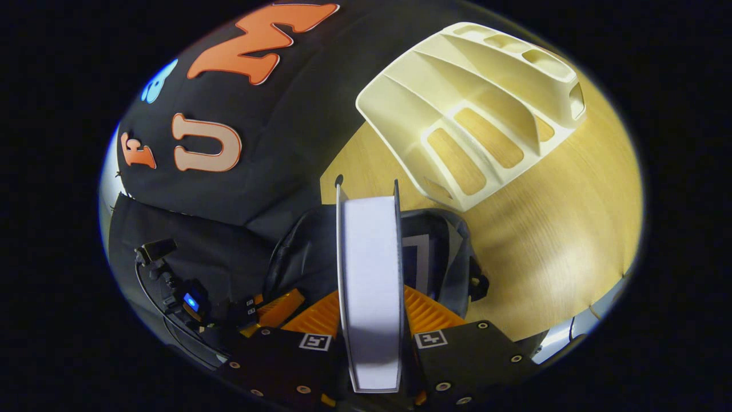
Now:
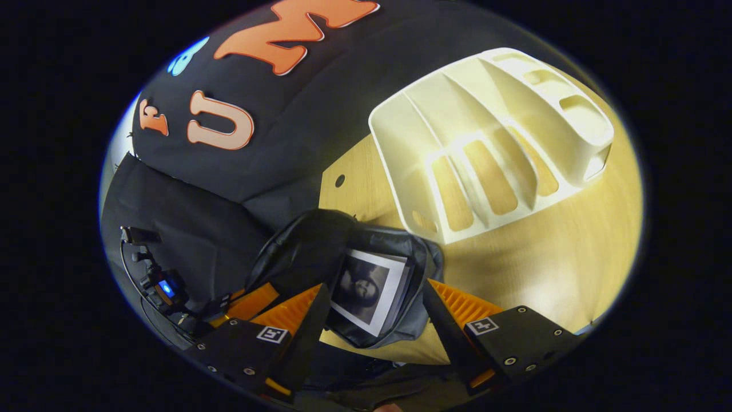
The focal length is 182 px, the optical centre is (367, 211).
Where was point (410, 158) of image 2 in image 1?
[406, 136]
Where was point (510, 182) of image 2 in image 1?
[509, 136]
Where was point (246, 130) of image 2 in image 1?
[234, 147]
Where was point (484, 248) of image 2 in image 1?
[505, 204]
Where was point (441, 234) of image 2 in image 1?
[457, 201]
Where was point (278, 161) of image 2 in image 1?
[273, 174]
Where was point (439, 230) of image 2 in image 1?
[454, 197]
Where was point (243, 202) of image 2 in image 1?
[246, 225]
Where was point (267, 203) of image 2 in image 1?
[270, 220]
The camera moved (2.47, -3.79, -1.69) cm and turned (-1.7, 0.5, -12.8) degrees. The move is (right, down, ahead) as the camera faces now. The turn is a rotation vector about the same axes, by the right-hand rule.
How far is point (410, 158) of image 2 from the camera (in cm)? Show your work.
In image 1: (406, 136)
Lens distortion: too large to triangulate
Depth by eye ≈ 33.6 cm
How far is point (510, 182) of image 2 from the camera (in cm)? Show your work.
In image 1: (509, 136)
Lens distortion: too large to triangulate
Depth by eye ≈ 23.2 cm
